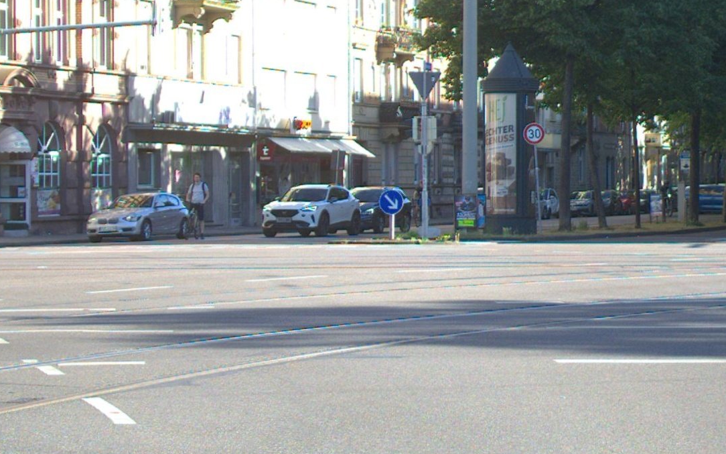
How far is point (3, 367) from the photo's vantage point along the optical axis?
16.4 m

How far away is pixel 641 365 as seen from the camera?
16.7 m

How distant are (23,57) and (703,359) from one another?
53387mm

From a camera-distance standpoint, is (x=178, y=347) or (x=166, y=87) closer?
(x=178, y=347)

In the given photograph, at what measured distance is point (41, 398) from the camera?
14253 millimetres

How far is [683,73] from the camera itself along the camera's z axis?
3049 inches

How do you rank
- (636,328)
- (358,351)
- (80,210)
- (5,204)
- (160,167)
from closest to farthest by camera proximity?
(358,351)
(636,328)
(5,204)
(80,210)
(160,167)

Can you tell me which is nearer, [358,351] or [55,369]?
[55,369]

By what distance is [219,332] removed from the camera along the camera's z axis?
1965 cm

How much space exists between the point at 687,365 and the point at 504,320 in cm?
453

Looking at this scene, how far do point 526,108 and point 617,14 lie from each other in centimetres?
798

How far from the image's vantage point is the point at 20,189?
7013 cm

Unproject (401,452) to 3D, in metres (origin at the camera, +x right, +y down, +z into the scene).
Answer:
(0.20, 1.13, 11.56)

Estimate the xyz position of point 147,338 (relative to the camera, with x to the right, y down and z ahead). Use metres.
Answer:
(-1.76, 0.90, 18.82)

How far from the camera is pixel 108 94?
2911 inches

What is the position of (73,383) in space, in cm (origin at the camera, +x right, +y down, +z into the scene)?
(-188, 101, 1504)

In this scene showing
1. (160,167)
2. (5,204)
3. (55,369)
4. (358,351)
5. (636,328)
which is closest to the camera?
(55,369)

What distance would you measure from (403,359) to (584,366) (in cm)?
138

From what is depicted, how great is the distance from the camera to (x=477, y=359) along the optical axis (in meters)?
17.1

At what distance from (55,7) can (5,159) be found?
234 inches

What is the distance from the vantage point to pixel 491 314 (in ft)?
73.2

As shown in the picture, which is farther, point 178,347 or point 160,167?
point 160,167

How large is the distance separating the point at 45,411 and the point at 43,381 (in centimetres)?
172
